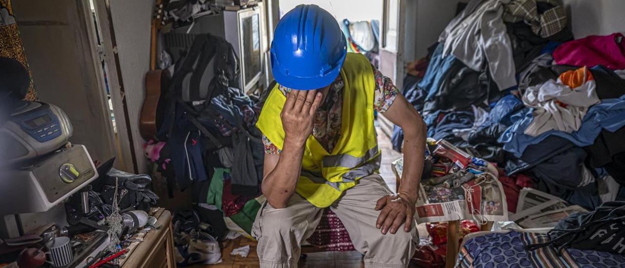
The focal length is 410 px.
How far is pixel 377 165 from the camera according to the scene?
1645 mm

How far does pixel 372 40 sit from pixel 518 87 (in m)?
2.57

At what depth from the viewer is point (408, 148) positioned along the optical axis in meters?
1.53

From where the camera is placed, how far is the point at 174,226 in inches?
86.4

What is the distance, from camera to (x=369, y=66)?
5.01 feet

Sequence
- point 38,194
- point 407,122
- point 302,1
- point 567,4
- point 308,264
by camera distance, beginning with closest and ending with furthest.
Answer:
point 38,194, point 407,122, point 308,264, point 567,4, point 302,1

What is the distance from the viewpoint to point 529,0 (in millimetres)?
3002

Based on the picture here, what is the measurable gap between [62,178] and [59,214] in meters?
0.29

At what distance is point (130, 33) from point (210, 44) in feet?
1.62

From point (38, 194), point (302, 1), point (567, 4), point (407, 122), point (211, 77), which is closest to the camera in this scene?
point (38, 194)

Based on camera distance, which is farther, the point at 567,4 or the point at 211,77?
the point at 567,4

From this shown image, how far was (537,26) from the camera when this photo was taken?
9.75 feet

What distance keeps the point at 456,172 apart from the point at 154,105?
1598 mm

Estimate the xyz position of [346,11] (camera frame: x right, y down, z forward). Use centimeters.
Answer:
(44, -159, 525)

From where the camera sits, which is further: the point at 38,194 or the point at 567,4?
the point at 567,4

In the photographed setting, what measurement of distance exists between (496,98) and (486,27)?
558mm

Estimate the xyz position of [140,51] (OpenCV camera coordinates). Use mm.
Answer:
(-954, -457, 2260)

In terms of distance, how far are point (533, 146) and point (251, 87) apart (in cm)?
233

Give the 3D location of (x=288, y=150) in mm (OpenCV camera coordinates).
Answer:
(-76, 52, 1287)

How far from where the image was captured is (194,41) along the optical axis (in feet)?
8.23

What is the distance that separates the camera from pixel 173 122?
2230 mm

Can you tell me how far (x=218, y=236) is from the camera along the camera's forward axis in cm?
227

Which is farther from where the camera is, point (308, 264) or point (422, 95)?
point (422, 95)
